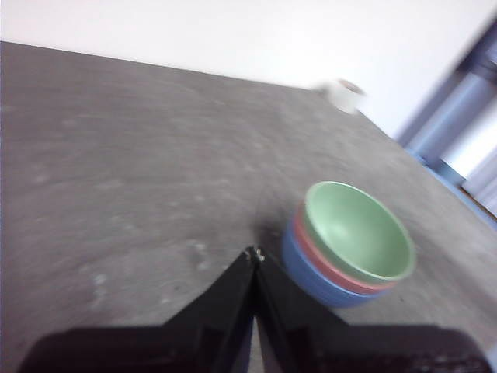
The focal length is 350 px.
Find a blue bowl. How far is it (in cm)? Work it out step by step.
Position in the image: (303, 271)
Endpoints: (283, 247), (361, 302)
Size in the image = √((361 - 283)² + (302 - 247)²) = 95 px
Actual size ≈ 11.0 cm
Distance = focal length · actual size / size in the image = 350 · 11.0 / 95 = 40.5 cm
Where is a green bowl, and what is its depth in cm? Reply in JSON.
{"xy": [361, 237], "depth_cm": 50.7}
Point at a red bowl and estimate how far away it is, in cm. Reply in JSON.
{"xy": [318, 259], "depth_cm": 38.4}
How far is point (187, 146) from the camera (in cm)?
60.8
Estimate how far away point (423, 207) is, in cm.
81.4
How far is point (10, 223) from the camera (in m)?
0.369
